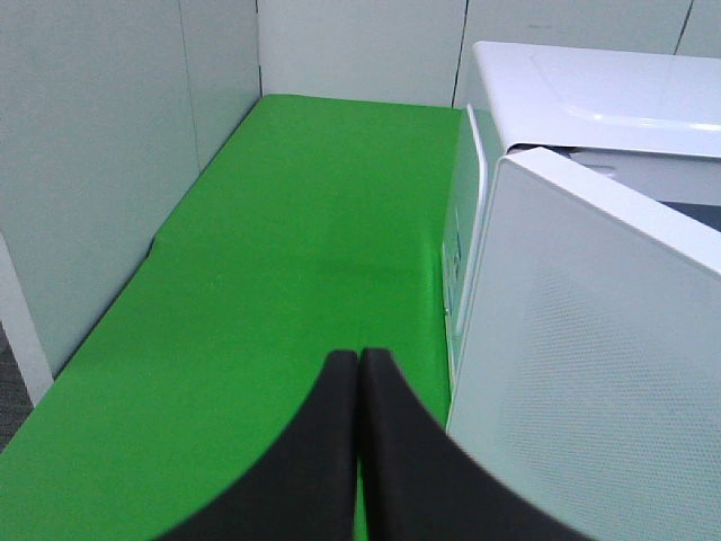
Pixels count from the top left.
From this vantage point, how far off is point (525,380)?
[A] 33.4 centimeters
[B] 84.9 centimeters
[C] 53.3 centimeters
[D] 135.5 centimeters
A
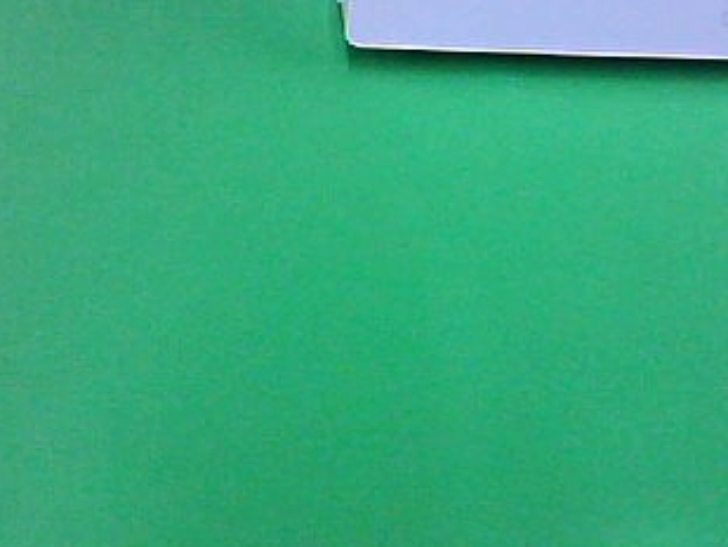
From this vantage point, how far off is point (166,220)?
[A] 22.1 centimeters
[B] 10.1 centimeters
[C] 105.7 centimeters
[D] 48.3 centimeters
D
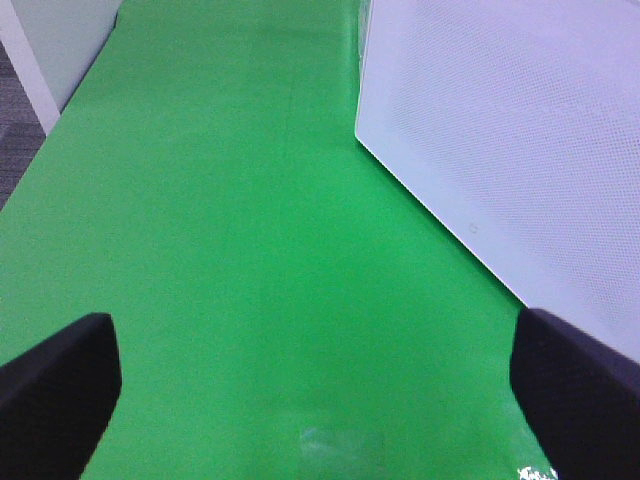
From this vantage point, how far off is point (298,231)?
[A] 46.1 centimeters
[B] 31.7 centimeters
A
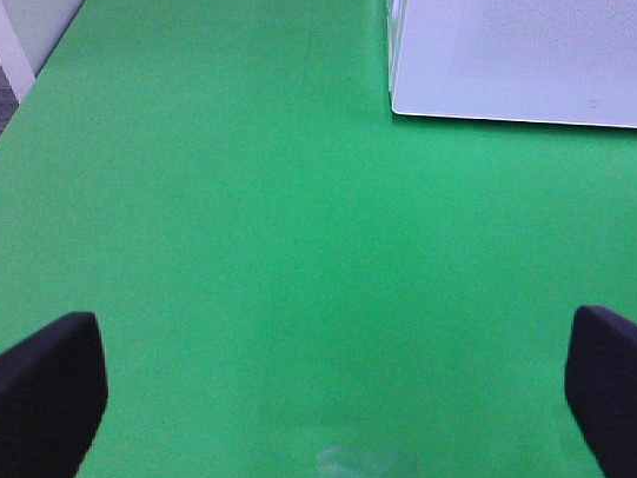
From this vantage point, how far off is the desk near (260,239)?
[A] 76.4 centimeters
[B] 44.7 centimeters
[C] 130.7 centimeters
B
